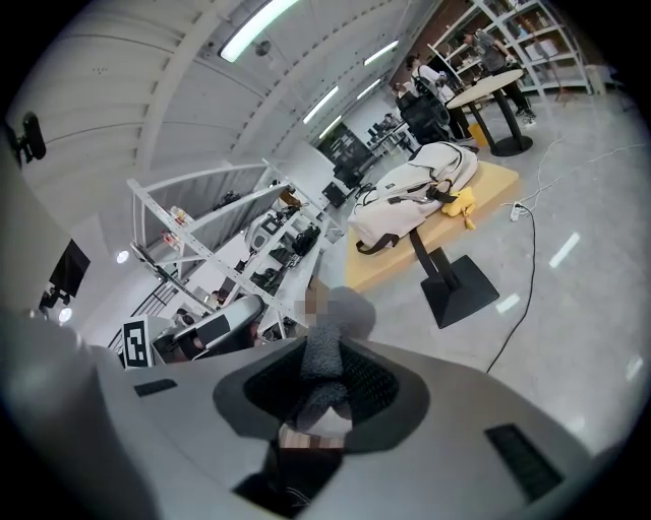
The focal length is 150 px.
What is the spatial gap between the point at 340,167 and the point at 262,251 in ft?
14.125

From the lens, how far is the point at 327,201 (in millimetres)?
5773

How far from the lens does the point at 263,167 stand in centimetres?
196.2

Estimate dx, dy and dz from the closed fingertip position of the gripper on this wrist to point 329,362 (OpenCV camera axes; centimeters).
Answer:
(1.0, 1.5, -1.1)

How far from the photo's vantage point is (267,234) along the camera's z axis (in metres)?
1.315

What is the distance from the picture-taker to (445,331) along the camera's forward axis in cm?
72.7

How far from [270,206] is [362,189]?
116.62 inches

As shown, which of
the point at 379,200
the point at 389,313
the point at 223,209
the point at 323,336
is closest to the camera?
the point at 323,336

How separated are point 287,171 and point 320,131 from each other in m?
1.996

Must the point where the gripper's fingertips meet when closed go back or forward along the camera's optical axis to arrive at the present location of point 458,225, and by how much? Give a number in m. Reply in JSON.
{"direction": "forward", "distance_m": 0.191}

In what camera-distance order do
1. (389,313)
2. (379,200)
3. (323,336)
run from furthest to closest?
(389,313)
(379,200)
(323,336)

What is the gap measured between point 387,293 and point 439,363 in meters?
1.341

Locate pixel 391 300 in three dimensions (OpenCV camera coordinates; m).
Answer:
(0.557, 0.304, 1.210)

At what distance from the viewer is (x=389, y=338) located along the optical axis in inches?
39.51

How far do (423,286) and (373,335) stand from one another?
0.532 meters

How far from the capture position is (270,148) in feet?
12.001

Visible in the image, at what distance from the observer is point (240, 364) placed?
67 millimetres

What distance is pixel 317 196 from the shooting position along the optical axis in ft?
18.696

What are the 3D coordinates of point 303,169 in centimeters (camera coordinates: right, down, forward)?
(-78.7, -361.6, 530.7)

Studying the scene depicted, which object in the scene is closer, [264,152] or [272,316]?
[272,316]

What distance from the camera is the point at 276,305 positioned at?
0.853 metres

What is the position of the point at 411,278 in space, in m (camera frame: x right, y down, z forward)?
(0.721, 0.124, 1.176)

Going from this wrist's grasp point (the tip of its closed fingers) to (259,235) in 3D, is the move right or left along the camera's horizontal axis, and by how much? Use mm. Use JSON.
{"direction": "left", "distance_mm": 561}

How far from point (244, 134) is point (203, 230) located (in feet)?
8.976

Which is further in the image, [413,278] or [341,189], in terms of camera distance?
[341,189]

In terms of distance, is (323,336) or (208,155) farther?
(208,155)

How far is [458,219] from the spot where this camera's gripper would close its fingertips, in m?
0.414
